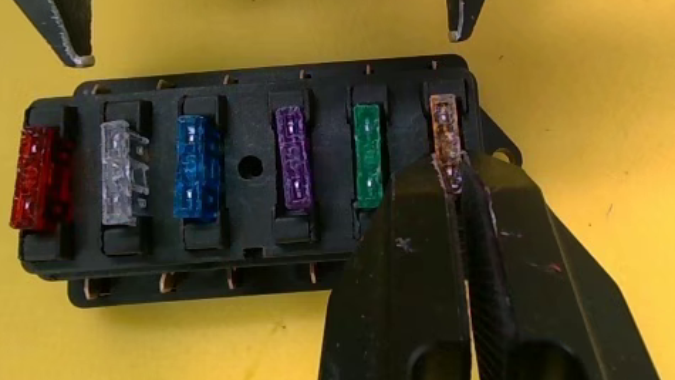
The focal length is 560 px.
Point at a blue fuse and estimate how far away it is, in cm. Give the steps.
Position in the image: (196, 198)
Edge pixels: (197, 221), (202, 116)
Size in the image = sqrt((202 - 197)^2 + (221 - 116)^2) = 105 px
Actual size: about 2.1 cm
Distance from the camera = focal length * actual size / size in the image = 560 * 2.1 / 105 = 11.2 cm
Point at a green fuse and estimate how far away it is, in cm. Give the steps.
Position in the image: (367, 115)
Edge pixels: (366, 104), (370, 208)
Size in the image = sqrt((370 - 366)^2 + (208 - 104)^2) = 104 px
Actual size: about 2.1 cm
Distance from the camera = focal length * actual size / size in the image = 560 * 2.1 / 104 = 11.3 cm
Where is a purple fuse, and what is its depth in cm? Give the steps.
Position in the image: (289, 117)
Edge pixels: (289, 108), (300, 211)
Size in the image = sqrt((300 - 289)^2 + (211 - 108)^2) = 104 px
Actual size: about 2.1 cm
Distance from the camera = focal length * actual size / size in the image = 560 * 2.1 / 104 = 11.3 cm
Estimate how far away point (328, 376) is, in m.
0.06
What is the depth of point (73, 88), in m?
0.14
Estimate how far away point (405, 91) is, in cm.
11.8
